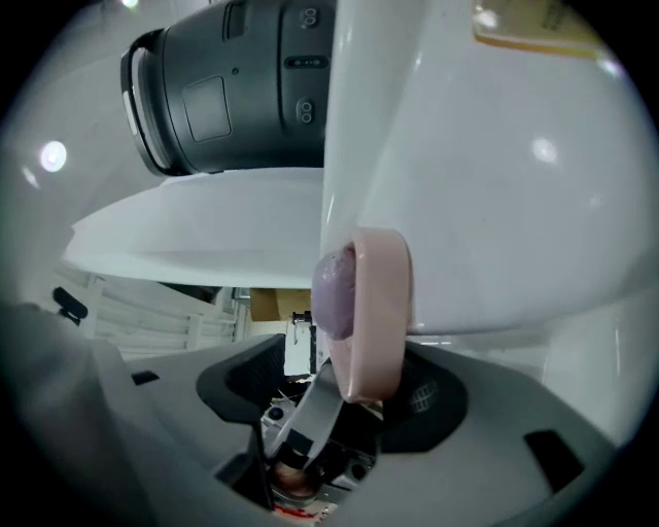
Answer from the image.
Prompt: Roughly how far is pixel (205, 345) from pixel (239, 153) in the actual scene? (in inches) Tell me briefly.
Response: Around 131.2 inches.

Prompt: Give the depth of pixel (200, 294) relative to the camera. (in inches) Answer in a sentence.
Response: I'd say 84.9 inches.

Prompt: Would you say pixel (205, 345) or pixel (239, 153) is farther from the camera? Answer in a sentence.
Response: That would be pixel (205, 345).

Prompt: Pixel (210, 182): less than 20 inches from camera?
Response: Yes.

Prompt: Which of pixel (287, 268) and pixel (226, 319) is the camera farther from? Answer in a sentence.
Response: Pixel (226, 319) sits farther back.

Prompt: What depth would a depth sensor at the camera report for pixel (227, 229)? (in inches) Tell me briefly.
Response: Estimated at 9.9 inches.

